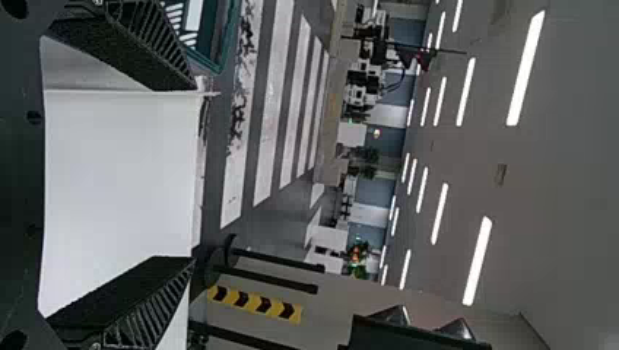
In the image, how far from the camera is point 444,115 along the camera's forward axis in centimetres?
750.9

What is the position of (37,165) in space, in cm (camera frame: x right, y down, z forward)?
(-10.7, -0.3, 12.4)

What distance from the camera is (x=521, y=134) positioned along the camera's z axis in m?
3.47

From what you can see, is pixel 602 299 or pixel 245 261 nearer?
pixel 602 299

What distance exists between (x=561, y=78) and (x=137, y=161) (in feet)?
11.96

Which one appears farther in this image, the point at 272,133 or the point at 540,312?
the point at 272,133

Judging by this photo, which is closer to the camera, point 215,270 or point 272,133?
point 215,270

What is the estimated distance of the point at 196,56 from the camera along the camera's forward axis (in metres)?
0.33

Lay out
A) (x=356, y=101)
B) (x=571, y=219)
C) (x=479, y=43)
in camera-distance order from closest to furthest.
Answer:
(x=571, y=219)
(x=479, y=43)
(x=356, y=101)

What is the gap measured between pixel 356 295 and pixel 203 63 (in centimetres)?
282.6

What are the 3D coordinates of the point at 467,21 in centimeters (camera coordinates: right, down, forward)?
(339.0, -327.6, 673.0)

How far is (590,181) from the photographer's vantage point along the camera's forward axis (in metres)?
2.29

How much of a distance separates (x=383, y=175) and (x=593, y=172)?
1023.5 cm

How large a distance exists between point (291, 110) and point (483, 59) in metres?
3.54

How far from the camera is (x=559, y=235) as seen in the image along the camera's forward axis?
99.68 inches

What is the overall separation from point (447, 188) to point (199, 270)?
5.13m

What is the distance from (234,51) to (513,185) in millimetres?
3194

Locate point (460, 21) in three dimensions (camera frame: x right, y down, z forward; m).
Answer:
(3.583, -3.630, 7.459)

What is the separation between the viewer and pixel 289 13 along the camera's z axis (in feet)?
11.31

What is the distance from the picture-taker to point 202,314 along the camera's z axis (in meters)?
2.55

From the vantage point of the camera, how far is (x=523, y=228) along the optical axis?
3.11 m

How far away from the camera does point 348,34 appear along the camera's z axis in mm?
6497

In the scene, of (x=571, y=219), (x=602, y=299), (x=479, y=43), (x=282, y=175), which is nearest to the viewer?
(x=602, y=299)
